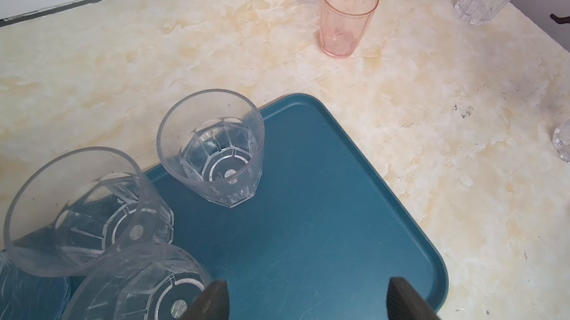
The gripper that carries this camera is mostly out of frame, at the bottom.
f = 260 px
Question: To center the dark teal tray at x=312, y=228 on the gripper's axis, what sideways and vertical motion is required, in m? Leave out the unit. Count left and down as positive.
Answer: -0.009, 0.106

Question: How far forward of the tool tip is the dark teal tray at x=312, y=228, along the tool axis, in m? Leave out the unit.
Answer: 0.147

